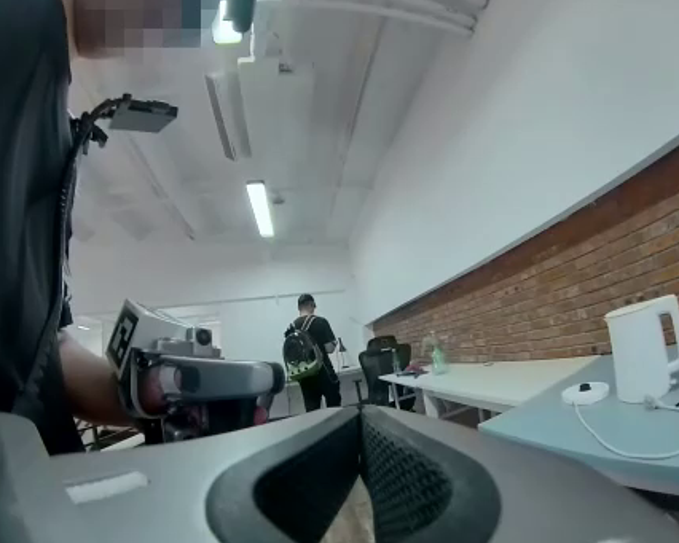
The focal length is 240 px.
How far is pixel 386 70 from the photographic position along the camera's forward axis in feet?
5.48

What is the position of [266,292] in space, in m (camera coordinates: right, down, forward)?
(-1.240, 0.343, 4.041)

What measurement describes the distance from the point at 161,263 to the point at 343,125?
3874mm

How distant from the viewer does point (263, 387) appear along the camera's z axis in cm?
18.8

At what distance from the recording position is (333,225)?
4.03 metres

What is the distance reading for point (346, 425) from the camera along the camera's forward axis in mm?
93

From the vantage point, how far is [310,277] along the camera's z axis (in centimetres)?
420.4

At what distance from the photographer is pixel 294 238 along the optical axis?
430.5 centimetres

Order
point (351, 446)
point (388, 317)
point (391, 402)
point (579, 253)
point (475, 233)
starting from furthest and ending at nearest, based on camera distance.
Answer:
point (388, 317) → point (391, 402) → point (475, 233) → point (579, 253) → point (351, 446)

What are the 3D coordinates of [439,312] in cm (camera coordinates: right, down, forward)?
(90.4, 37.3, 203.5)

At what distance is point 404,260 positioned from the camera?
2.37 m

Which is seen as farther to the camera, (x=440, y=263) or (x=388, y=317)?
(x=388, y=317)

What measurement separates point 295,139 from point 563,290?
7.988ft

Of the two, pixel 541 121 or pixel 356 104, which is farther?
pixel 356 104

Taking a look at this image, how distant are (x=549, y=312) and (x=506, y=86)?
1263mm

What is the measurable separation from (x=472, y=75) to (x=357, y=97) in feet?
3.48

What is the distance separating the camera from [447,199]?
5.322 ft

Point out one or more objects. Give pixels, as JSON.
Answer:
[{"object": "person", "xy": [319, 327]}]
